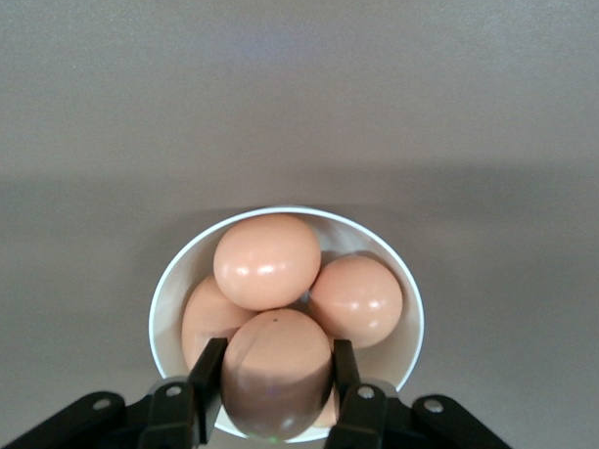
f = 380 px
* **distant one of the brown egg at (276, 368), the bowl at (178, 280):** bowl
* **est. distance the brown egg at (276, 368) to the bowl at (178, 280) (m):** 0.064
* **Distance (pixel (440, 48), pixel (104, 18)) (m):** 0.149
